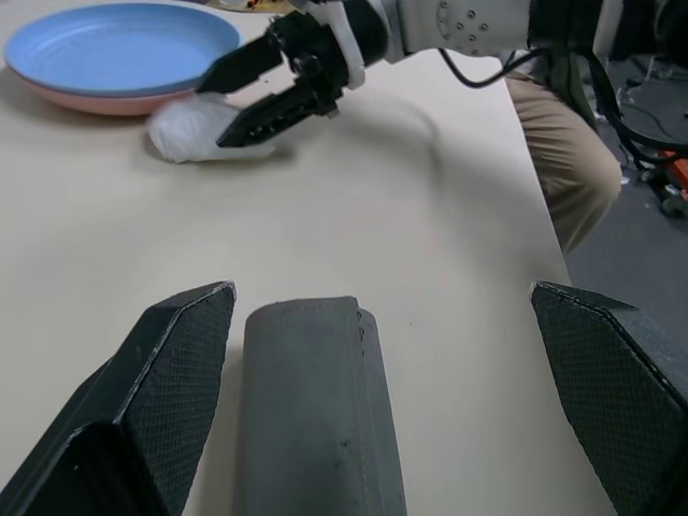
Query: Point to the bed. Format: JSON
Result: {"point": null}
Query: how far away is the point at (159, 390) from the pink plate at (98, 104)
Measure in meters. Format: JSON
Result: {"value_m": 0.334}
